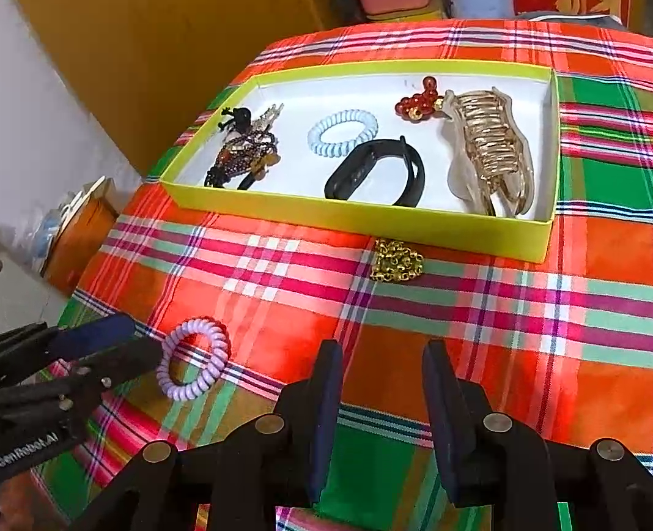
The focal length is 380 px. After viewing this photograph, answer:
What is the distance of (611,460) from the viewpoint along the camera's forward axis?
55mm

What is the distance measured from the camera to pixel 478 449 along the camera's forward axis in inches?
2.79

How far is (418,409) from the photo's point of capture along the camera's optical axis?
0.155 meters

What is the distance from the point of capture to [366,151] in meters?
0.231

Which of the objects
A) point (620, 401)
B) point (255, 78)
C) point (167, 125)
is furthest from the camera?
point (167, 125)

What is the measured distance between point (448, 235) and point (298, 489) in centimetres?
14.7

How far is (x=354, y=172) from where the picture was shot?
0.228m

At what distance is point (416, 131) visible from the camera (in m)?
0.253

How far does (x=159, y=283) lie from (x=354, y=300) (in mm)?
154

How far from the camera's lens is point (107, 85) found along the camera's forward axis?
86.9cm

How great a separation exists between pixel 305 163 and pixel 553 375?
8.52 inches

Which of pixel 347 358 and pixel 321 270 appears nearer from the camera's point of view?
pixel 347 358

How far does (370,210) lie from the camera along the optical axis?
0.190 metres

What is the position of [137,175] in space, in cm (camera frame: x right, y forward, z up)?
(-69.1, 121.4, 31.5)

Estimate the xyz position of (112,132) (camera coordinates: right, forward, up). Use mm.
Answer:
(-714, 1035, 421)

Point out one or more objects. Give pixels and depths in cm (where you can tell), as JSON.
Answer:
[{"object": "lilac coil hair tie", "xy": [187, 389]}, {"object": "wooden wardrobe", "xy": [150, 0], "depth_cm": 63.7}, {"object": "yellow-walled tray", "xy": [352, 215], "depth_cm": 20.2}]

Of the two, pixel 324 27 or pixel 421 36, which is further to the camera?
pixel 324 27

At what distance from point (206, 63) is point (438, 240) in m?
0.845
